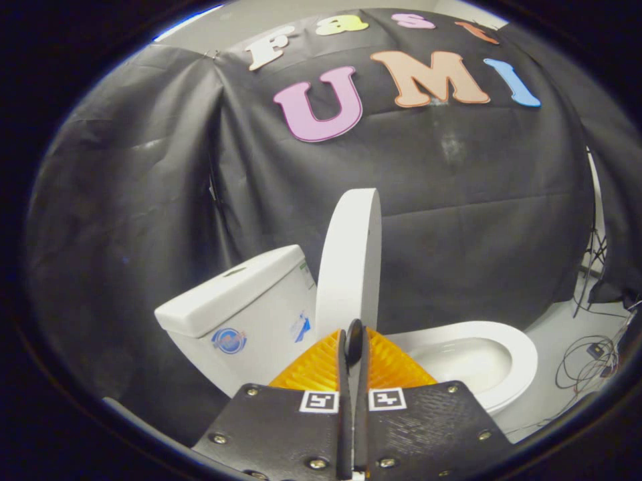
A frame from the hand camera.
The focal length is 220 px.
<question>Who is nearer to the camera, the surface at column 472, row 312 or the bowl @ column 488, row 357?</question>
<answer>the bowl @ column 488, row 357</answer>
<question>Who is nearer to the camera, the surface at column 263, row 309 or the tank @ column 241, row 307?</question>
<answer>the tank @ column 241, row 307</answer>
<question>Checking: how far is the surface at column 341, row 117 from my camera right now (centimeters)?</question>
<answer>61.4 centimeters</answer>
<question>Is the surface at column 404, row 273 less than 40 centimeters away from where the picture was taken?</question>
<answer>no</answer>
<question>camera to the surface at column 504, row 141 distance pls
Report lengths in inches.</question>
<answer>17.4 inches</answer>
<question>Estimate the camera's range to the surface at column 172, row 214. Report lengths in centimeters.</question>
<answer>51.4 centimeters</answer>
